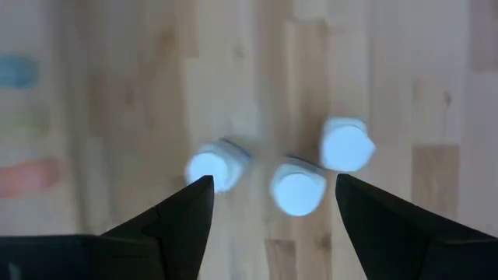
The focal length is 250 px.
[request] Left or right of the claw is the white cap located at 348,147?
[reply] right
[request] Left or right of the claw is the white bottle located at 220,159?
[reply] left
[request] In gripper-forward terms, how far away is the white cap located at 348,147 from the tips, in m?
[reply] 0.097
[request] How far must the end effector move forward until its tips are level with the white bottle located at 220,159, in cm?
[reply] 11.8
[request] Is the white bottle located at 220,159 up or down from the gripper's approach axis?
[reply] down
